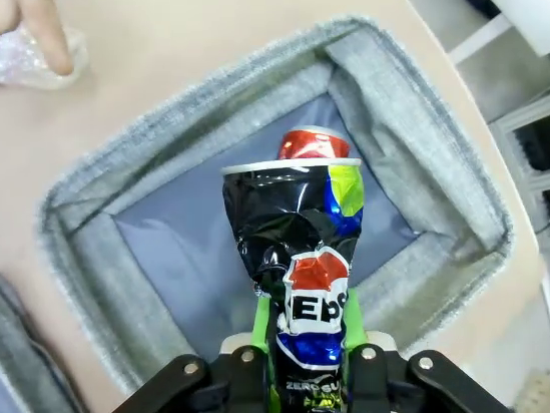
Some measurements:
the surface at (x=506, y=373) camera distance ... 1281 mm
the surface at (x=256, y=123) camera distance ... 290 mm
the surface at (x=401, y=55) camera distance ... 243 mm
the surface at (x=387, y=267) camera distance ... 299 mm
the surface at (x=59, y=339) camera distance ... 254 mm
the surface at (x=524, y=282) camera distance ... 339 mm
